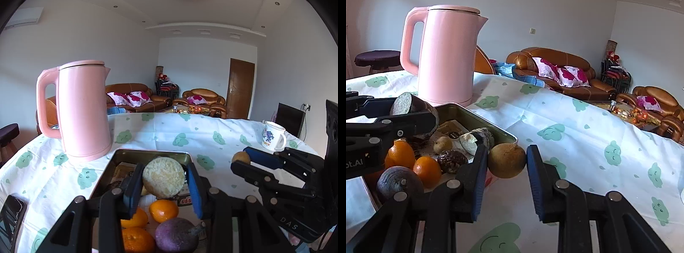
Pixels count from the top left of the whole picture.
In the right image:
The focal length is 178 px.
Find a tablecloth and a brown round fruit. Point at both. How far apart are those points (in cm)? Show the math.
Tablecloth: pixel (576, 136), depth ≈ 35.8 cm
Brown round fruit: pixel (506, 160), depth ≈ 11.0 cm
Difference across the image ≈ 15.5 cm
Depth difference = 35.8 − 11.0 = 24.8 cm
Total distance = √(difference across the image² + depth difference²) = √(15.5² + 24.8²) = 29.2 cm
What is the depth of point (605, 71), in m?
3.593
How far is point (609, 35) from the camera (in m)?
3.792
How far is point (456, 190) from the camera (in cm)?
7.1
